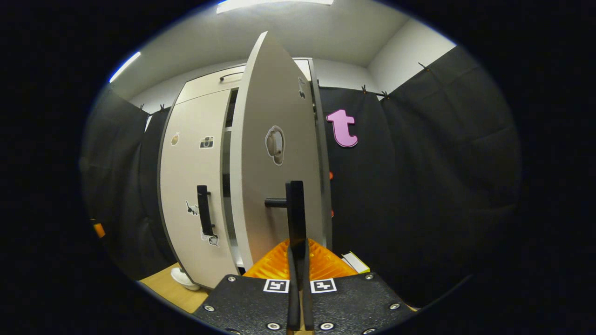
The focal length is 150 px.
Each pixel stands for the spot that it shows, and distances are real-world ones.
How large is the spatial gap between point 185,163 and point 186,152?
0.03 meters

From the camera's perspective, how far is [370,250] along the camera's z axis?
0.63 meters

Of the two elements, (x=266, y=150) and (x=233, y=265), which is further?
(x=233, y=265)

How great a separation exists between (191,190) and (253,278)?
287 millimetres

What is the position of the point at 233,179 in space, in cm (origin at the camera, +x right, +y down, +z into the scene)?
(-5.1, 0.7, 10.8)

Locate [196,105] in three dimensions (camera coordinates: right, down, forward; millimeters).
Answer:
(-271, -198, 289)

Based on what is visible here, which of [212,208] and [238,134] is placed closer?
[238,134]

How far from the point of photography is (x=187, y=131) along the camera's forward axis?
0.28 meters

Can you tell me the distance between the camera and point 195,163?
27.1 centimetres

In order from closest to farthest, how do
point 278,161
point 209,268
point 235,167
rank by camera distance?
point 235,167 → point 278,161 → point 209,268

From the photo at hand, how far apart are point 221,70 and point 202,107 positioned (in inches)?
6.87

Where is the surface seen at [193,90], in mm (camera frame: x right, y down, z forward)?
(-311, -269, 295)

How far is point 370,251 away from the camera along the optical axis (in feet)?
2.07

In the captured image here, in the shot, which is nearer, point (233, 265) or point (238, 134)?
point (238, 134)

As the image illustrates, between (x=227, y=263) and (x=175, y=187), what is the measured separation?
0.758 ft

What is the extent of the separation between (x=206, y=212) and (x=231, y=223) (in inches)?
2.60

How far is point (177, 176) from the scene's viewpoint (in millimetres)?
260

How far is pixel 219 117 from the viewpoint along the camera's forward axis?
0.29 meters

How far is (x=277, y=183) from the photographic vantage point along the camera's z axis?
0.492 ft

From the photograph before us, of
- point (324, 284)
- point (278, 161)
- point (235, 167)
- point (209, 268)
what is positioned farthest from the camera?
point (209, 268)

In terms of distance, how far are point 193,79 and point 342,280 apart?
1.978ft

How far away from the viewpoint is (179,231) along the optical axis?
0.24 metres

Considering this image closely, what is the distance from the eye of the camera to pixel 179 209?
0.25 meters
